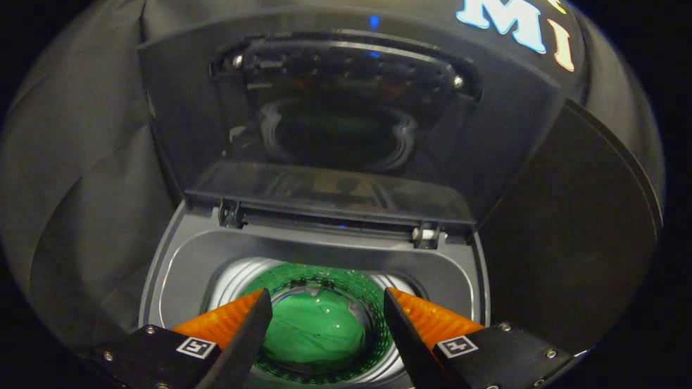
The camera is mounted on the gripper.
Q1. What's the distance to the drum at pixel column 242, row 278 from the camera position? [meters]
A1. 0.22

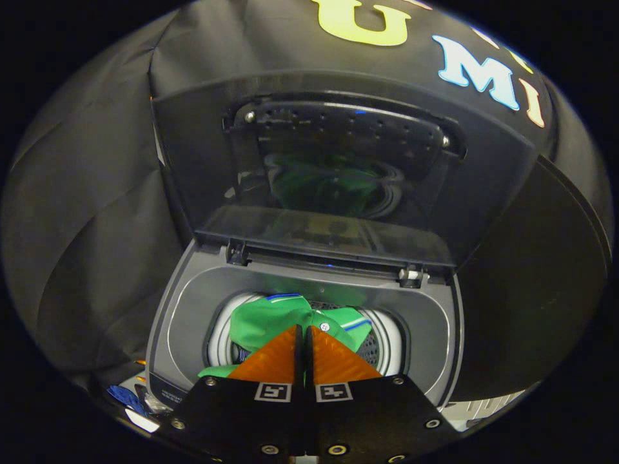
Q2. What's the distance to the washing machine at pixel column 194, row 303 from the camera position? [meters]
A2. 0.21

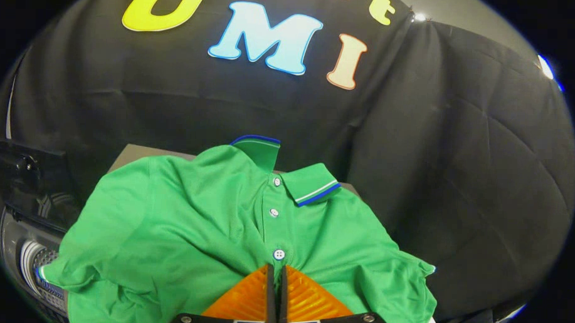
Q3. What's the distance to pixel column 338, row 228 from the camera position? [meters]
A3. 0.21

